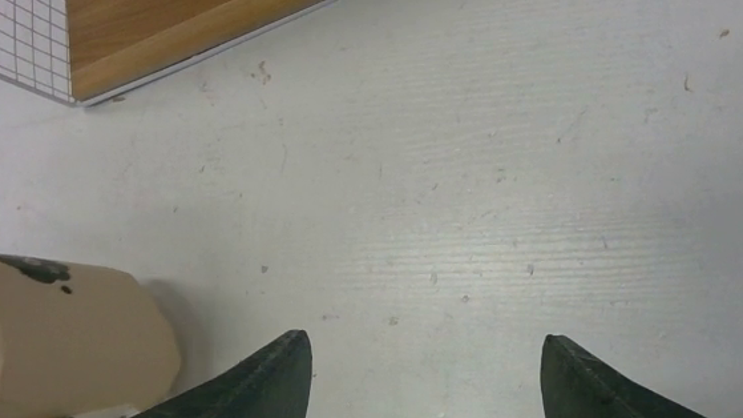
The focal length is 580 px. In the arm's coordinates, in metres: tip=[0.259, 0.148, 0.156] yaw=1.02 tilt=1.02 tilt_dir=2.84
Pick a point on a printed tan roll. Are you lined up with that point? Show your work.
Printed tan roll: pixel (43, 333)
Where the gripper would land if lowered straight down: (540, 337)
Offset right in the image ≈ -0.202 m
Offset up in the image ≈ 0.000 m
Image right, in the arm's axes = (cos(yaw), sin(yaw)) = (cos(1.02), sin(1.02)) = (0.523, 0.852)
Image up, in the arm's axes = (-sin(yaw), cos(yaw)) = (-0.852, 0.523)
Move = offset right * image right + offset up * image up = -0.202 * (0.523, 0.852) + 0.000 * (-0.852, 0.523) = (-0.106, -0.172) m
Goal = tip + move = (0.259, 0.148) + (-0.106, -0.172) = (0.153, -0.024) m
Length of the move = sqrt((-0.106)^2 + (-0.172)^2) = 0.202 m
Lined up (within 0.02 m)? 0.202 >= 0.02, so no
